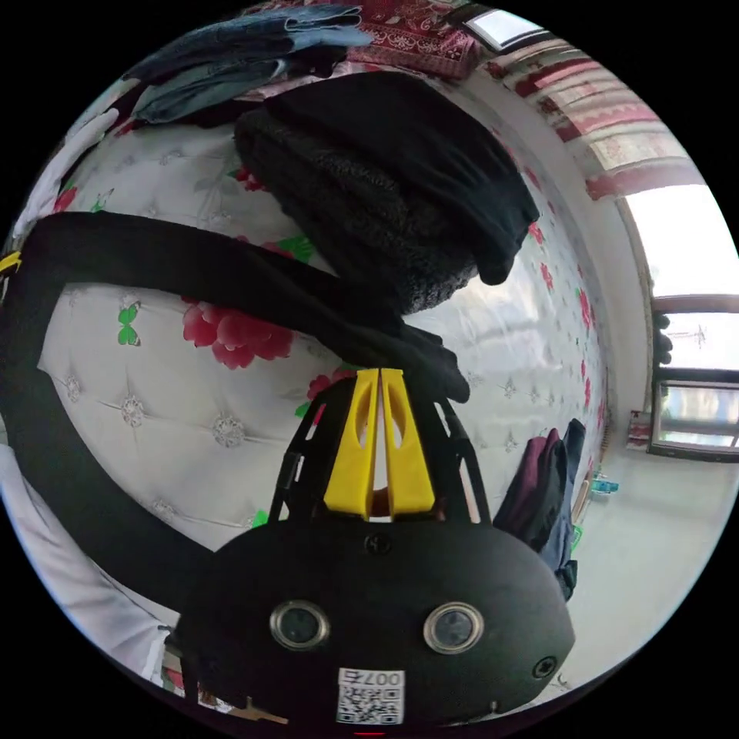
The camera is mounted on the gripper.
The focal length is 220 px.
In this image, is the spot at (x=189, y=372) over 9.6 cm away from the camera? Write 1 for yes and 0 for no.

1

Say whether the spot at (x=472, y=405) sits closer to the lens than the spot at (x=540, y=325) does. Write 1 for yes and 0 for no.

1

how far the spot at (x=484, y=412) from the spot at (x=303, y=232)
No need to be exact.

41 cm.

